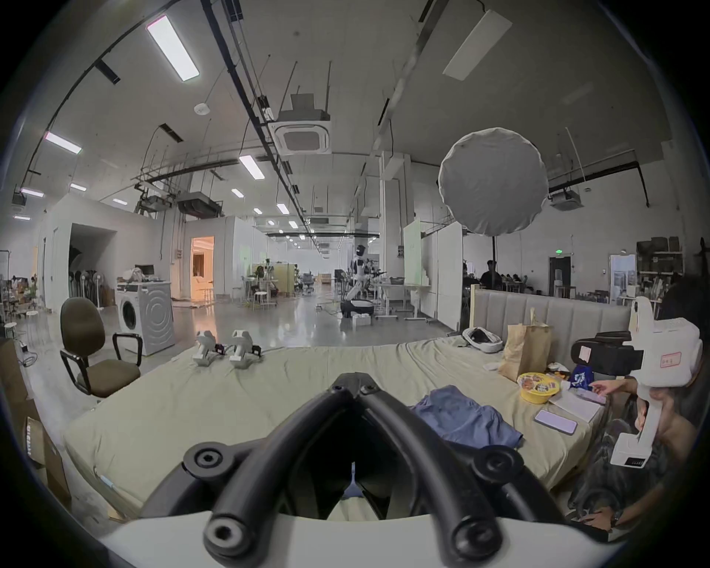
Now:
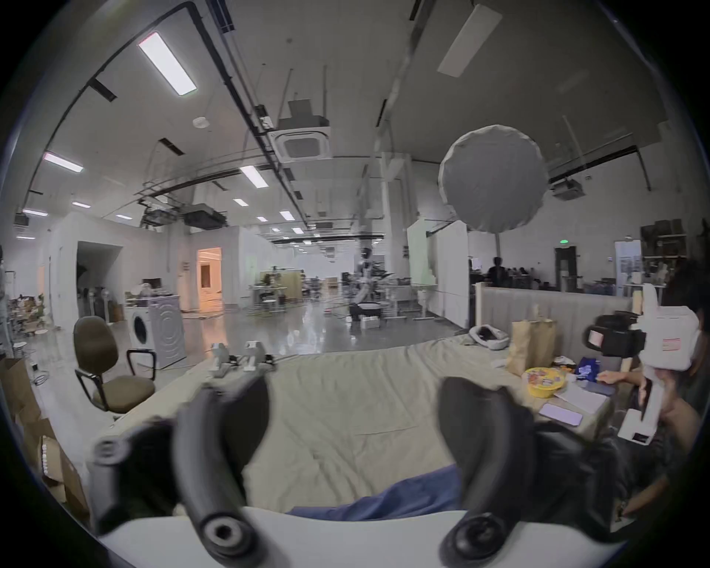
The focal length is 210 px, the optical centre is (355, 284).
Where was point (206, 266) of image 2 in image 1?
[200, 255]
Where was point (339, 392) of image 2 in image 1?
[326, 386]
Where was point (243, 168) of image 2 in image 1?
[241, 158]
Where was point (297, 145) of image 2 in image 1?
[297, 138]
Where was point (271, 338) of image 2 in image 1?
[262, 330]
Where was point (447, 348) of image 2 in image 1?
[438, 348]
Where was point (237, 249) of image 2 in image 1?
[231, 240]
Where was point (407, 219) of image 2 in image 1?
[403, 219]
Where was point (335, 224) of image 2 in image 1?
[331, 220]
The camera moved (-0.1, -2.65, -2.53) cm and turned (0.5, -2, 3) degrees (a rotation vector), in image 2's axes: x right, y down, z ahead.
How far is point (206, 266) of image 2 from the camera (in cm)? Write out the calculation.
Match in image 1: (200, 255)
Lens distortion: too large to triangulate
Depth ≈ 644.3 cm
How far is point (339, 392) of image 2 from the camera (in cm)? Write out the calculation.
Match in image 1: (326, 386)
Lens distortion: too large to triangulate
Depth ≈ 81.1 cm
